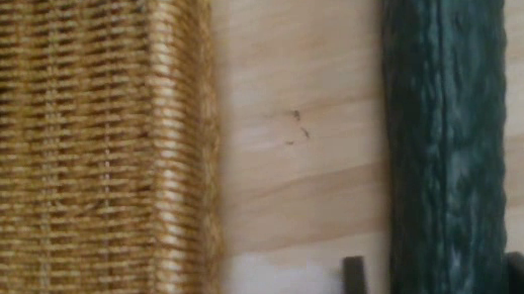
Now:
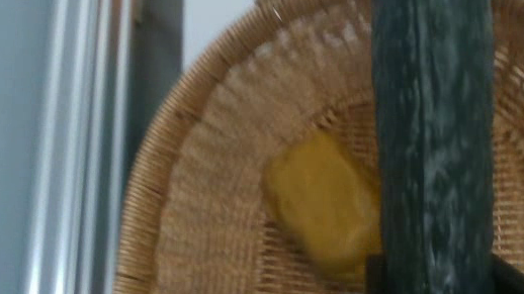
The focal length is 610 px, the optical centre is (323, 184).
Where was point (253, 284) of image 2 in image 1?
out of view
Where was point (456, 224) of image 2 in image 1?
moved
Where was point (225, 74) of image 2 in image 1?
out of view
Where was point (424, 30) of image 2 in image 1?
moved
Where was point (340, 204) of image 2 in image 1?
out of view
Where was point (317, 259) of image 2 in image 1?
out of view
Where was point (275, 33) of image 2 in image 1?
out of view
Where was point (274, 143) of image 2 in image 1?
out of view
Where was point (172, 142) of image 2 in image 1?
out of view
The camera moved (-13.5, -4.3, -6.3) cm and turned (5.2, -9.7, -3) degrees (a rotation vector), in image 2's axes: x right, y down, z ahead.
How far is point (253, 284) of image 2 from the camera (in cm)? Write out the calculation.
Same point in image 1: out of view, so can't triangulate
Depth by eye ≈ 36.4 cm
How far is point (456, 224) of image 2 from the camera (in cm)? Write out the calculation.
Same point in image 1: it moved, so can't triangulate
Depth by eye ≈ 14.7 cm
